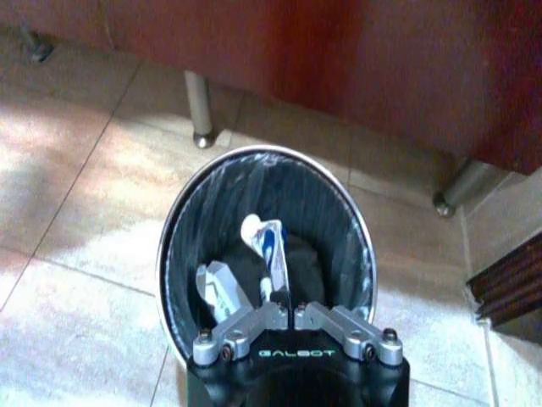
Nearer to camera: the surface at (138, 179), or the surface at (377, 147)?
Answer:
the surface at (138, 179)
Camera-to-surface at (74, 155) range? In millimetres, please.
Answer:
644 mm
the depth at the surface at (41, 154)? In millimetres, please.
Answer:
635 mm
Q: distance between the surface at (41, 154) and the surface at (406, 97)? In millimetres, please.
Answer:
782 mm
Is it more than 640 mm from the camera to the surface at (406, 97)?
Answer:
no
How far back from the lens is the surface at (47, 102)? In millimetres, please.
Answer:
685 mm
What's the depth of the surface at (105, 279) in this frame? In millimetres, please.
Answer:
559 mm
